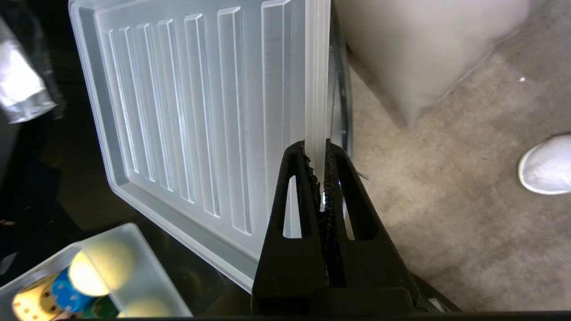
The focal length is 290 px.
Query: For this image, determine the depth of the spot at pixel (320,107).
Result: 12.0 cm.
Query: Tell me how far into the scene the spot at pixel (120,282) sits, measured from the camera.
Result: 33.4 cm.
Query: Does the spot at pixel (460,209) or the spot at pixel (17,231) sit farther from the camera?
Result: The spot at pixel (460,209).
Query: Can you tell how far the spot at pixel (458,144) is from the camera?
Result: 61.7 cm.
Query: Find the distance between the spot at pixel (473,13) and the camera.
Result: 47.8 cm.
